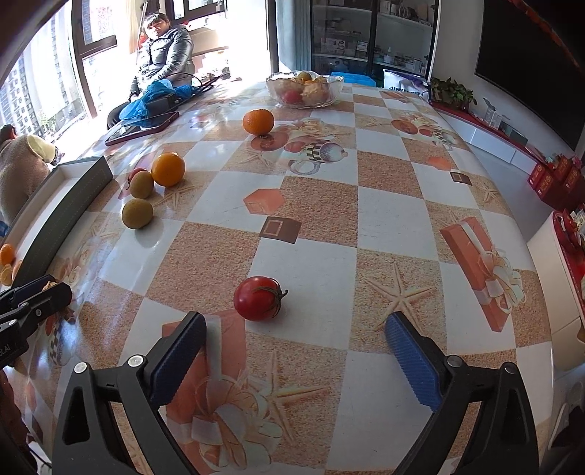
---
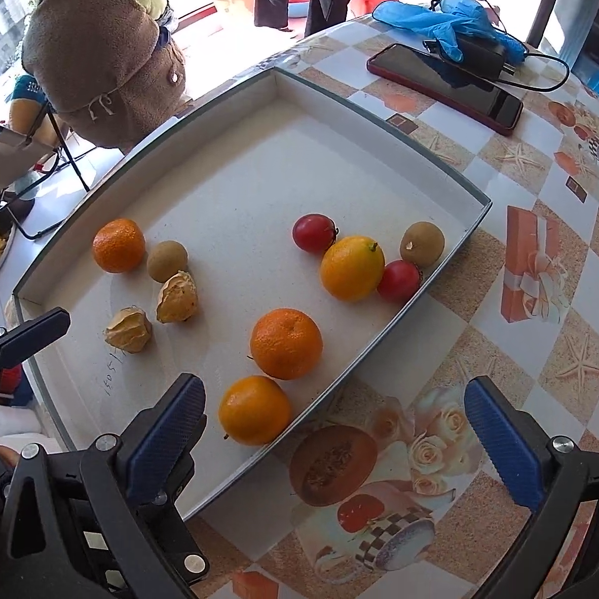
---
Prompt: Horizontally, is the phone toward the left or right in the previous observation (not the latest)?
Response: left

